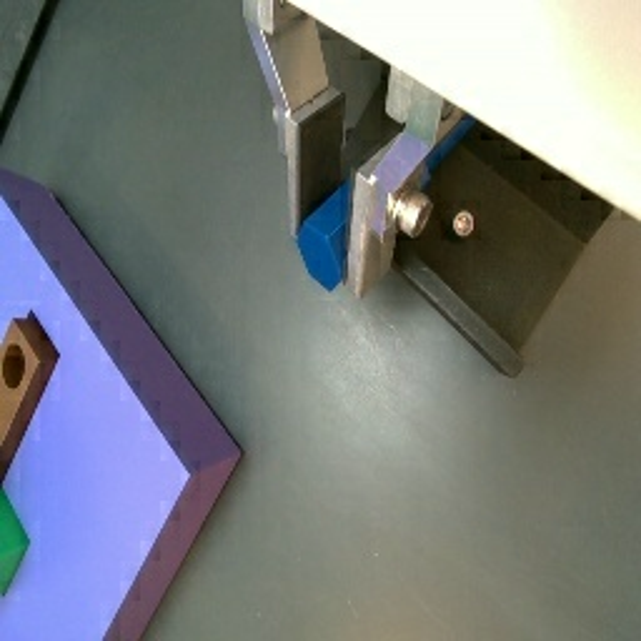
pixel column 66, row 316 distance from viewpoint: 8.7 in.
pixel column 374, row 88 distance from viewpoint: 8.7 in.
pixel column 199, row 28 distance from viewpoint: 10.5 in.
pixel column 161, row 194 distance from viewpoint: 10.7 in.
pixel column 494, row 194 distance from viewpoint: 7.5 in.
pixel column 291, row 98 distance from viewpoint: 5.1 in.
